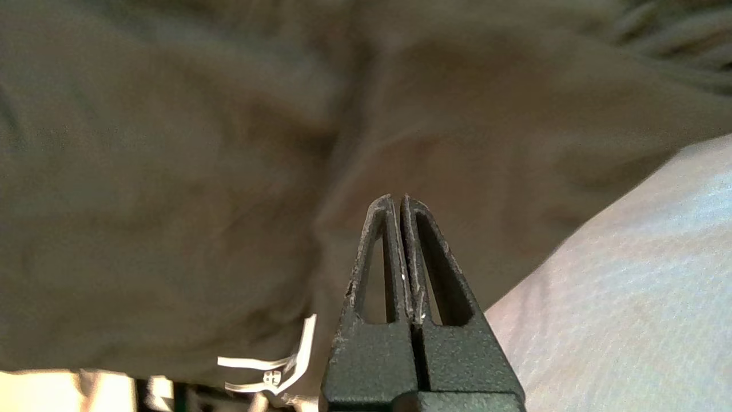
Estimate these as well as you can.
distance camera to the spot at (23, 114) (cm)	16
distance camera to the spot at (548, 53) (cm)	16
camera-to-spot at (681, 136) distance (cm)	17
the spot at (275, 215) camera depth (cm)	18
range delta the spot at (595, 312) minus the spot at (460, 29) (cm)	6
